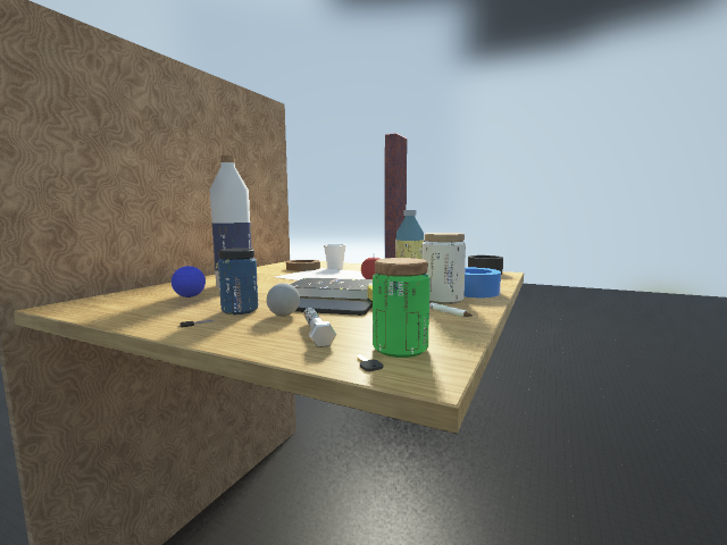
- distance camera to point (x=314, y=452) (cm): 147.0
- distance camera to the ball at (x=187, y=282) (cm): 77.7
- distance camera to the cup at (x=334, y=256) (cm): 118.8
- distance camera to the book at (x=333, y=287) (cm): 79.2
- distance camera to point (x=247, y=309) (cm): 66.6
- distance camera to point (x=357, y=285) (cm): 81.6
- point (x=661, y=417) depth estimate (cm): 170.8
